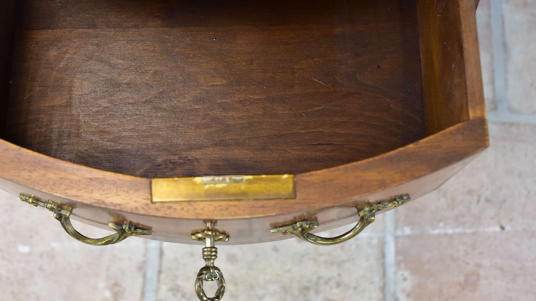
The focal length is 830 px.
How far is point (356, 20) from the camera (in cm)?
57.9
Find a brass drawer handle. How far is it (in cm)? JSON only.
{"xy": [357, 229], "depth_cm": 49.1}
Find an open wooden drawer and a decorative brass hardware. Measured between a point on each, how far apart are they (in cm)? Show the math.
Open wooden drawer: pixel (214, 89), depth ≈ 57.2 cm
Decorative brass hardware: pixel (223, 188), depth ≈ 44.2 cm
Offset across the image ≈ 5.6 cm
Depth offset = 57.2 − 44.2 = 13.0 cm
Straight-line distance = √(offset across the image² + depth offset²) = √(5.6² + 13.0²) = 14.2 cm
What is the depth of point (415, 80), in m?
0.563
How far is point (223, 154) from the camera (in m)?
0.555
